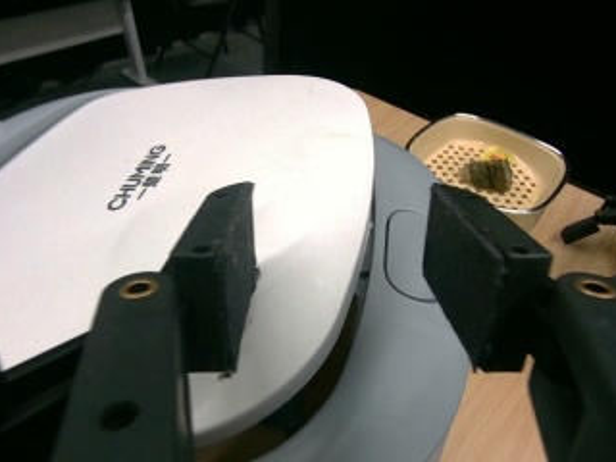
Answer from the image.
Query: depth check: the spot at pixel (472, 104) beyond the spot at pixel (143, 52)? Answer in JSON.
Result: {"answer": false}
Query: Is distance camera to the spot at pixel (162, 299) smaller than 0.1 m? Answer in JSON.
Result: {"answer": true}
Query: Compute the depth of the spot at pixel (76, 49) in camera coordinates. Use meters. Answer in JSON.
Result: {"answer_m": 2.02}
Query: Let me know the depth of the spot at pixel (216, 27). Use meters. Answer in JSON.
Result: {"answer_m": 2.42}
Query: farther from camera: the spot at pixel (114, 20) or the spot at pixel (268, 35)? Answer in JSON.
Result: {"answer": "spot at pixel (114, 20)"}
Query: How far is the spot at pixel (143, 52) located from the spot at pixel (216, 27)? Use meters. Answer in JSON.
Result: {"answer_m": 0.45}
